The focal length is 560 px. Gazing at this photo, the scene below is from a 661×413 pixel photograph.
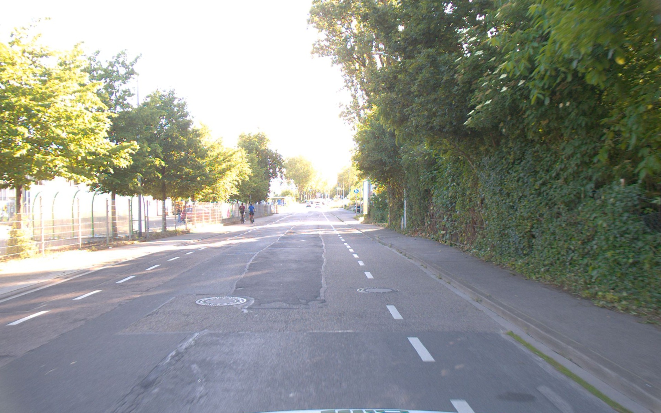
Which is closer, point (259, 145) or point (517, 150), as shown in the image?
point (517, 150)

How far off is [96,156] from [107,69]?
25.6 feet

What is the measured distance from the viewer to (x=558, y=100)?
9.48m

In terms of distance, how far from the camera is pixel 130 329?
6.65m

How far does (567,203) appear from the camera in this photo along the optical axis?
9.93 metres

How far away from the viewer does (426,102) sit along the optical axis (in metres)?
11.2

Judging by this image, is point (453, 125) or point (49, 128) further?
point (49, 128)

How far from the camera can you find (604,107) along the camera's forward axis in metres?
9.19

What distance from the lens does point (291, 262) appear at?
45.2 feet

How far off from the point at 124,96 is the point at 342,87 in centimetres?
2827

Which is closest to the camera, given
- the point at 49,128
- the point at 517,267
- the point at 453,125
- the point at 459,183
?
the point at 517,267

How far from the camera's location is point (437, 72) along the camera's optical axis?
11438mm

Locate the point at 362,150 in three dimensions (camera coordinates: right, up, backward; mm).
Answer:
(1322, 2513, -27875)

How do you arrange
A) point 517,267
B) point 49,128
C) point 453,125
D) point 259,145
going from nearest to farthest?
point 517,267
point 453,125
point 49,128
point 259,145

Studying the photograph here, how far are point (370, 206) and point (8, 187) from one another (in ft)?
109

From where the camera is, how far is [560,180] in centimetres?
1010

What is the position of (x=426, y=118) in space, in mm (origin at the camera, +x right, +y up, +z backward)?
(2102, 1886, -12937)

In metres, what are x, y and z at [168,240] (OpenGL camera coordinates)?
(-7.73, -1.63, -25.60)

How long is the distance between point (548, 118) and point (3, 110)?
1263 centimetres

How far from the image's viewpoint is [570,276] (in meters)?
9.45

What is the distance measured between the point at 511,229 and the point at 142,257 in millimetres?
10719

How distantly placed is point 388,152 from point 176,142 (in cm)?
1106
